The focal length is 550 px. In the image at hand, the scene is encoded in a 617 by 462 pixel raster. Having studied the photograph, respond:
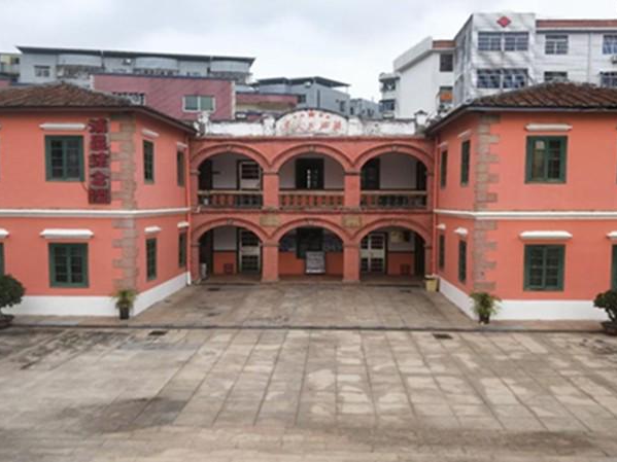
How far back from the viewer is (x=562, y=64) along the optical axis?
1681 inches

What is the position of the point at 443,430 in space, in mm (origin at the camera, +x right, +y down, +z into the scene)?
(2393, 3545, 9748)

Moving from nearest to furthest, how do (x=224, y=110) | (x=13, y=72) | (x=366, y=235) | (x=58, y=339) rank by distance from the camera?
(x=58, y=339) → (x=366, y=235) → (x=224, y=110) → (x=13, y=72)

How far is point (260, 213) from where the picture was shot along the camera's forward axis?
24.6m

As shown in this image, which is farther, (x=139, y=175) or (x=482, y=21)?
(x=482, y=21)

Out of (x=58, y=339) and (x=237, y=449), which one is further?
(x=58, y=339)

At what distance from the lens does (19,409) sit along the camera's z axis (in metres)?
10.6

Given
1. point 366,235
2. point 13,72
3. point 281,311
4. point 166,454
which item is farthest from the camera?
point 13,72

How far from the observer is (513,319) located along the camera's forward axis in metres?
17.7

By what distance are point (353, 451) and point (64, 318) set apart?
40.5 ft

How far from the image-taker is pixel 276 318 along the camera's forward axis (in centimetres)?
1824

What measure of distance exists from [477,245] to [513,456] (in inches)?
380

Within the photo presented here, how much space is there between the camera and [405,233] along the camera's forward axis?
27.1 meters

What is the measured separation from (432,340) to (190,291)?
11.1 metres

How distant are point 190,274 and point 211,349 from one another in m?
10.4

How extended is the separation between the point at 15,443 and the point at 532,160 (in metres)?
15.8

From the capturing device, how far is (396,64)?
5443 centimetres

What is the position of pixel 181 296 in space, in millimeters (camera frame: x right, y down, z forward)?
(-5022, 2613, 21786)

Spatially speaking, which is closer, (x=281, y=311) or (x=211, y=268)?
(x=281, y=311)

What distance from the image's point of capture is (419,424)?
1001 centimetres

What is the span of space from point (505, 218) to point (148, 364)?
38.0 feet

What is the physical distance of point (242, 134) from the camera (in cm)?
2466

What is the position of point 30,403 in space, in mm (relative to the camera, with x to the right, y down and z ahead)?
(-5515, 3431, 10903)
